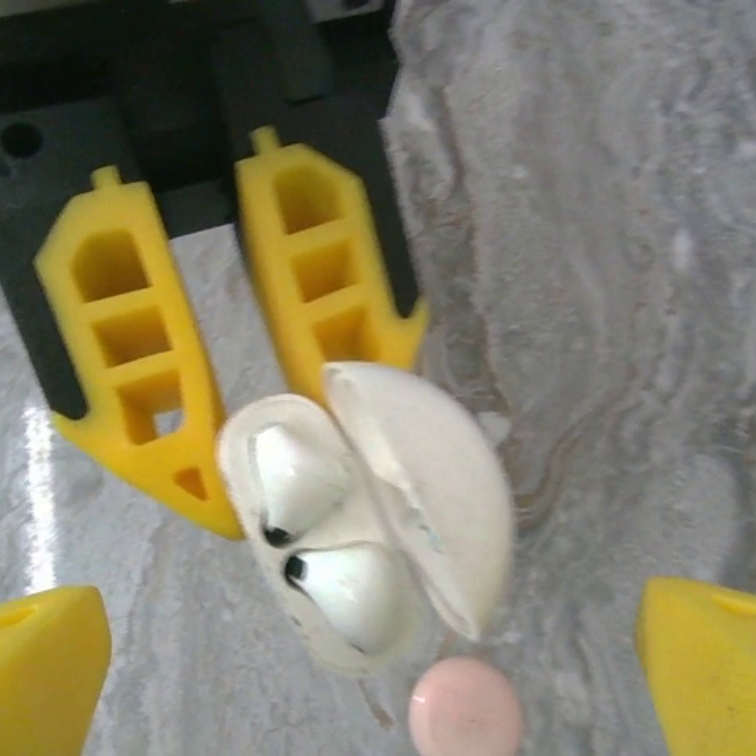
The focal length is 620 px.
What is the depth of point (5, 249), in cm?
9.2
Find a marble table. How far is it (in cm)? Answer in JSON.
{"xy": [679, 237], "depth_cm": 39.4}
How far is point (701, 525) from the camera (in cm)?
32.1
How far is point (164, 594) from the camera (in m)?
0.289
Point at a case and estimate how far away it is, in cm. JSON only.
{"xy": [333, 544], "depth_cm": 9.6}
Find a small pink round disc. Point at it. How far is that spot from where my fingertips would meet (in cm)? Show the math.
Where the fingertips would meet: at (372, 611), depth: about 9.3 cm
Small pink round disc: at (466, 709), depth: about 26.0 cm
Forward = object depth - fingertip depth = 26.0 - 9.3 = 16.7 cm
Right of the fingertips: about 4.2 cm
Down from the fingertips: about 10.6 cm
Distance = sqrt(forward^2 + right^2 + down^2) = sqrt(16.7^2 + 4.2^2 + 10.6^2) = 20.2 cm
